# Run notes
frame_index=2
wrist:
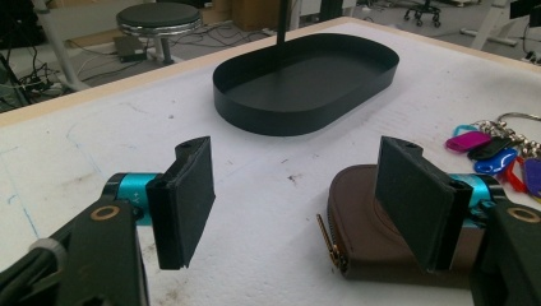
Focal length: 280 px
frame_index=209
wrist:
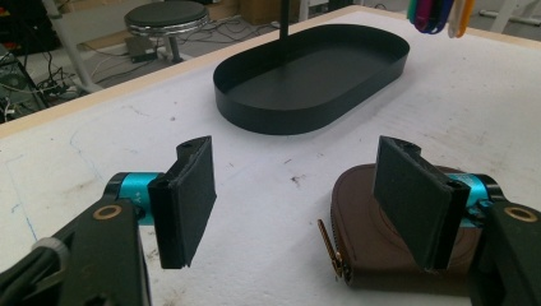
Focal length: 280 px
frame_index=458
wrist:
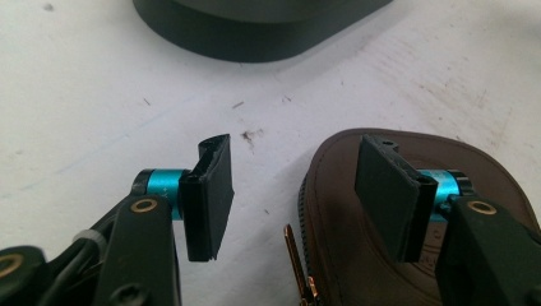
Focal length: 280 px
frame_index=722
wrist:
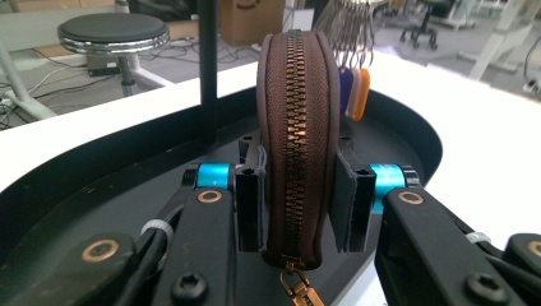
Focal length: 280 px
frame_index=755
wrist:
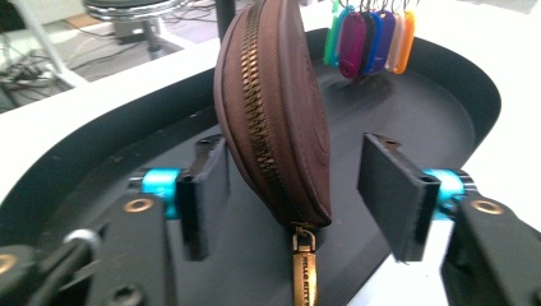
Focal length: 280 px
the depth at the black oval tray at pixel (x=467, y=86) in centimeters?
19.6 centimetres
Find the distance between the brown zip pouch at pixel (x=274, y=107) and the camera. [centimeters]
7.9 centimetres
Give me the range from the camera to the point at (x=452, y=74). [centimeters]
20.7 centimetres
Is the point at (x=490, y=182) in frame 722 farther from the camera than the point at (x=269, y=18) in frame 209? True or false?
false
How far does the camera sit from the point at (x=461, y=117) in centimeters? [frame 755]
19.7 centimetres
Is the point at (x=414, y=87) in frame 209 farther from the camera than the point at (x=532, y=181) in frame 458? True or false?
true
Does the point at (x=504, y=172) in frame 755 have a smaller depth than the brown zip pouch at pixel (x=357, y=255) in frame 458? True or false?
false
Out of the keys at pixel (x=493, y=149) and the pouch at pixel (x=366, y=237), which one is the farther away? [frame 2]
the keys
